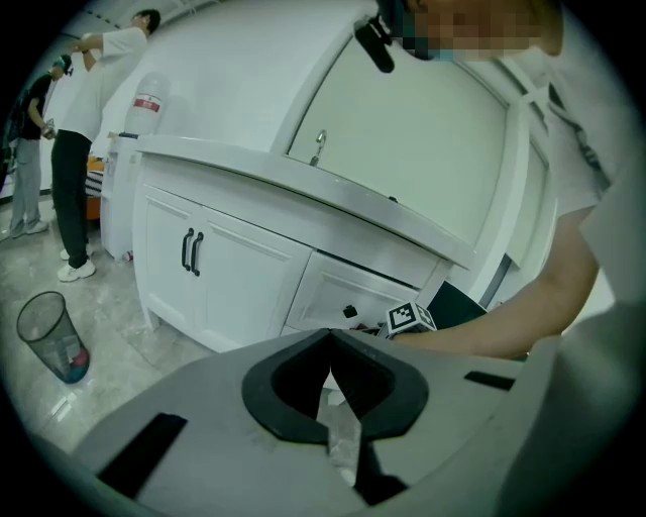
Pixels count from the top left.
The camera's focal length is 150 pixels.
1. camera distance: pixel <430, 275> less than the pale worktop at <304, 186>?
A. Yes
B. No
B. No
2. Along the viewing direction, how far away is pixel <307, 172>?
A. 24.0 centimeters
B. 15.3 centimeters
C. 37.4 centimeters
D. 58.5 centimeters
A. 24.0 centimeters
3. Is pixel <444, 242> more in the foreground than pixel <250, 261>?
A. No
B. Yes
B. Yes
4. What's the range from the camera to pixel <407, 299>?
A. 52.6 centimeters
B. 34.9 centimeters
B. 34.9 centimeters
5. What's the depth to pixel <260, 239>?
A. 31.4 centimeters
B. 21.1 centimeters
A. 31.4 centimeters
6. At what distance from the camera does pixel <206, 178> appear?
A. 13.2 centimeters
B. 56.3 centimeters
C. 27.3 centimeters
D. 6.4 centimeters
C. 27.3 centimeters
